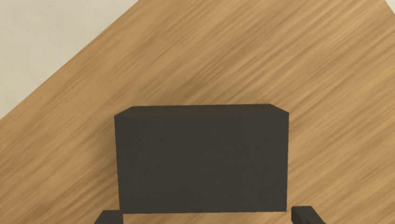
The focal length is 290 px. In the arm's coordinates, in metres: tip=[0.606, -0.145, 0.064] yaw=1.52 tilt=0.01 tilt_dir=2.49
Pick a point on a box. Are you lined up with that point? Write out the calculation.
Box: pixel (202, 159)
Going straight down, the gripper lands at: (204, 164)
Error right in the image ≈ -0.001 m
Error up in the image ≈ 0.004 m
Image right, in the arm's axes = (cos(yaw), sin(yaw)) = (cos(1.52), sin(1.52)) = (0.051, 0.999)
Image up, in the arm's axes = (-sin(yaw), cos(yaw)) = (-0.999, 0.051)
Move = error right * image right + error up * image up = -0.001 * (0.051, 0.999) + 0.004 * (-0.999, 0.051) = (-0.004, -0.001) m
Goal = tip + move = (0.606, -0.145) + (-0.004, -0.001) = (0.602, -0.146) m
Length of the move = sqrt((-0.004)^2 + (-0.001)^2) = 0.004 m
Lined up (within 0.02 m)? 0.004 < 0.02, so yes
